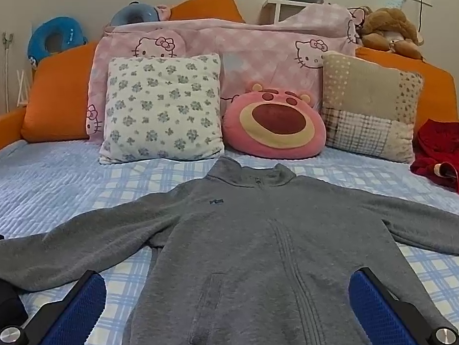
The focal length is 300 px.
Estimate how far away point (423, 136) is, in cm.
103.1
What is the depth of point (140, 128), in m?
0.890
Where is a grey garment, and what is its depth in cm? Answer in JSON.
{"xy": [241, 330], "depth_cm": 32.9}
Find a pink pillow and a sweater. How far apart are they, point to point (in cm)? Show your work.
Pink pillow: at (266, 122), depth ≈ 93.7 cm
Sweater: at (454, 153), depth ≈ 95.9 cm
Offset in the image plane ≈ 80.1 cm
Depth offset = 95.9 − 93.7 = 2.2 cm
Total distance = √(offset in the image plane² + depth offset²) = √(80.1² + 2.2²) = 80.1 cm
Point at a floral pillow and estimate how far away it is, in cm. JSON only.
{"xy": [162, 102], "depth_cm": 91.1}
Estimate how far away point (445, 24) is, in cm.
119.4
